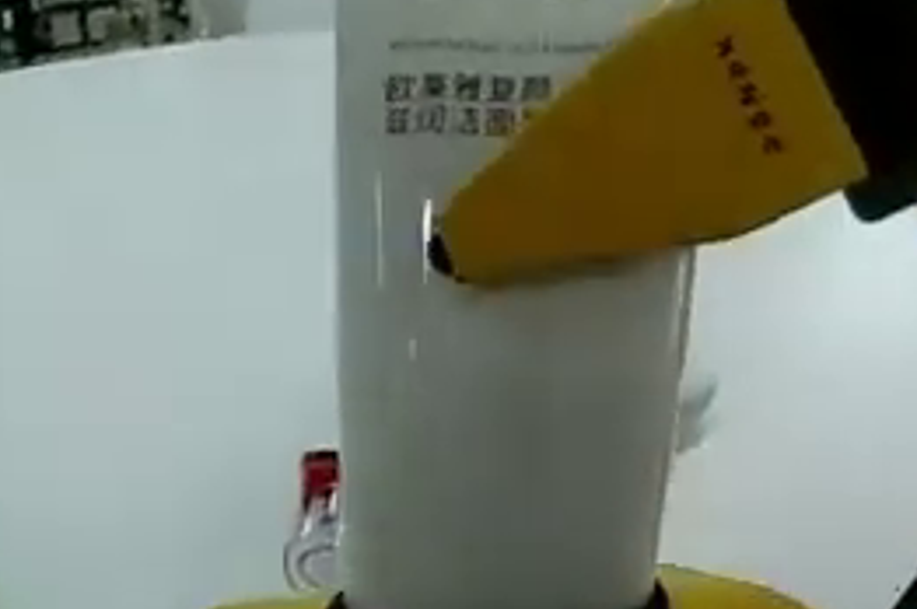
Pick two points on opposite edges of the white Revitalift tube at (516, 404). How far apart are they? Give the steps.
True size ≈ 4.0 cm
Edge pixels: (339, 397), (675, 411)
Size in pixels = sqrt((675 - 339)^2 + (411 - 397)^2) = 336 px
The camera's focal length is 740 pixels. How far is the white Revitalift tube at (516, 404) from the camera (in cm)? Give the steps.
Distance = focal length * true size / size in pixels = 740 * 4.0 / 336 = 8.8 cm
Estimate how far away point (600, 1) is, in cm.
7.6
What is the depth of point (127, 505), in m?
0.281
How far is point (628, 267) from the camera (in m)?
0.080
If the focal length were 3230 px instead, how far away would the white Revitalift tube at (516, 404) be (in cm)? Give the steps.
Distance = focal length * true size / size in pixels = 3230 * 4.0 / 336 = 38.5 cm
